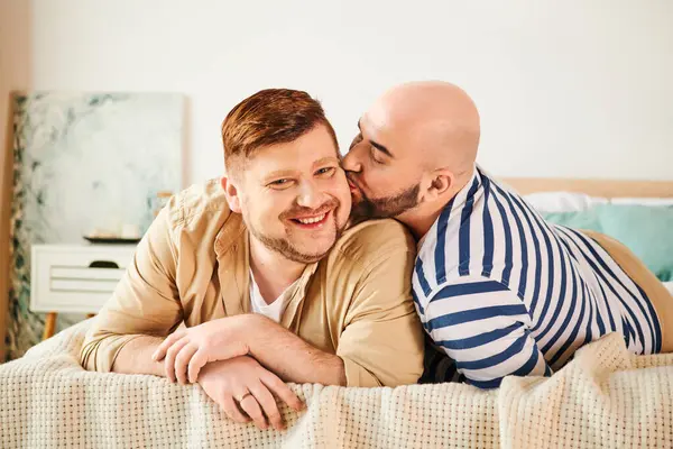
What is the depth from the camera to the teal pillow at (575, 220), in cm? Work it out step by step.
Edge pixels: (545, 220), (597, 215)
Real size across the view ≈ 20.4 cm
Size in pixels = √((597 − 545)² + (220 − 215)²) = 52 px
Focal length ≈ 680 px
Distance = focal length × real size ÷ size in pixels = 680 × 20.4 ÷ 52 = 266.8 cm
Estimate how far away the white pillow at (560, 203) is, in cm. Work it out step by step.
Edge pixels: (526, 201), (608, 201)
Real size across the view ≈ 33.7 cm
Size in pixels = 608 − 526 = 82 px
Distance = focal length × real size ÷ size in pixels = 680 × 33.7 ÷ 82 = 279.5 cm
